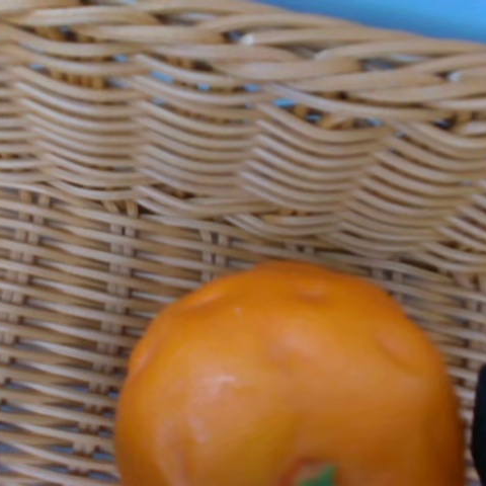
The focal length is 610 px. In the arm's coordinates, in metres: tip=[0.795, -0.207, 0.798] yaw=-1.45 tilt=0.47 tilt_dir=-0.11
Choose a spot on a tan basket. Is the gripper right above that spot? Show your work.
Tan basket: pixel (96, 157)
Spot straight below the gripper: (235, 404)
Offset right in the picture ≈ -0.029 m
Offset up in the picture ≈ 0.053 m
Picture right, in the arm's axes = (cos(yaw), sin(yaw)) = (cos(-1.45), sin(-1.45)) = (0.121, -0.993)
Picture up, in the arm's axes = (-sin(yaw), cos(yaw)) = (0.993, 0.121)
Move = offset right · picture right + offset up · picture up = -0.029 · (0.121, -0.993) + 0.053 · (0.993, 0.121) = (0.049, 0.035) m
New position = tip + move = (0.795, -0.207) + (0.049, 0.035) = (0.844, -0.172) m
Length of the move = √(0.049² + 0.035²) = 0.060 m
Lined up (within 0.02 m)? 0.060 ≥ 0.02, so no
